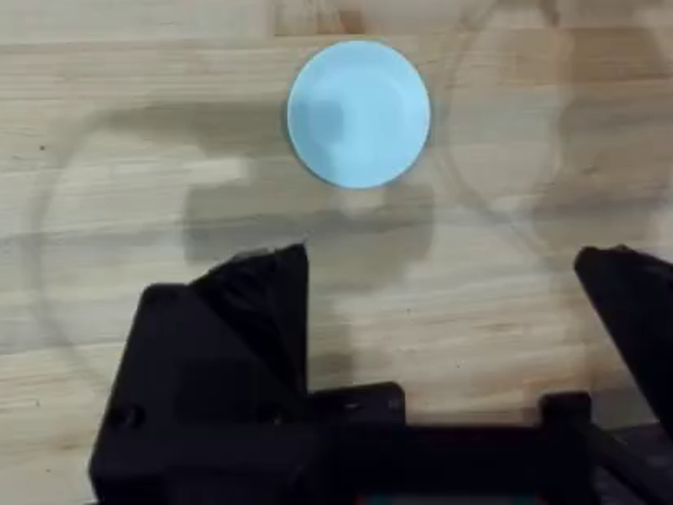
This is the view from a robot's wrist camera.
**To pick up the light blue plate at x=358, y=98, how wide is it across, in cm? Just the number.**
11.3

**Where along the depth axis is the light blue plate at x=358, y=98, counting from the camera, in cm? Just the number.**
46.9

